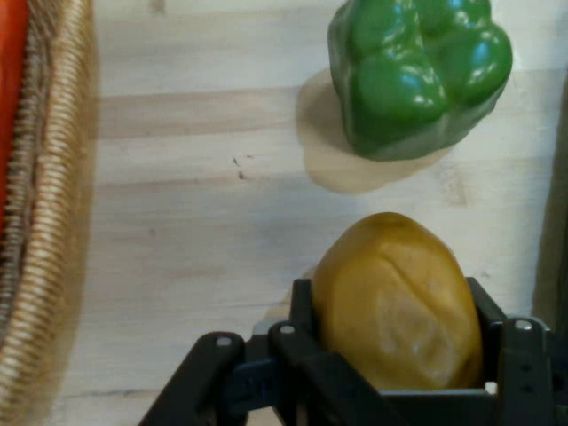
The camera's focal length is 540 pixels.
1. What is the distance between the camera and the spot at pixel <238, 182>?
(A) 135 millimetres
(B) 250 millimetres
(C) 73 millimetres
B
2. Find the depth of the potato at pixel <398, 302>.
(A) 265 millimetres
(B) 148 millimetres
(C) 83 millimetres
B
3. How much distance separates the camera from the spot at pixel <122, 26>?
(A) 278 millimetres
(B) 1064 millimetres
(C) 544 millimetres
A
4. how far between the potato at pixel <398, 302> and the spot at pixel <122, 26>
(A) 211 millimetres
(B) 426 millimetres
A
